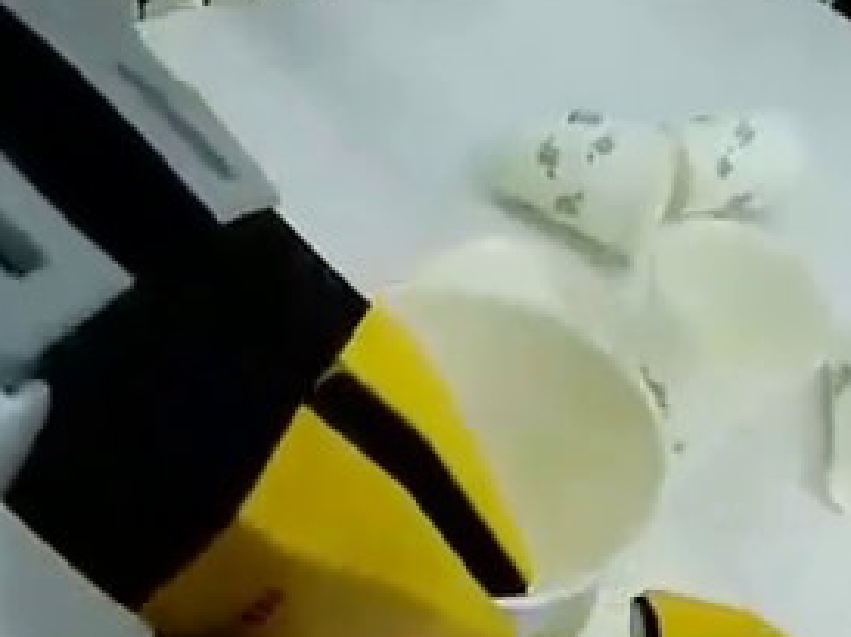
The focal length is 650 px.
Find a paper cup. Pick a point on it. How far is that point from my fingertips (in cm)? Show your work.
Where the fingertips would meet: pixel (525, 539), depth: about 12.8 cm
Paper cup: pixel (585, 169), depth: about 30.2 cm
Ahead = object depth - fingertip depth = 30.2 - 12.8 = 17.4 cm
Right of the fingertips: about 4.3 cm
Down from the fingertips: about -10.5 cm
Total distance = sqrt(ahead^2 + right^2 + down^2) = sqrt(17.4^2 + 4.3^2 + (-10.5)^2) = 20.8 cm
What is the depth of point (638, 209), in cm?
31.2
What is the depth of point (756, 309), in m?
0.22
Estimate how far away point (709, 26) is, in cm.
65.3
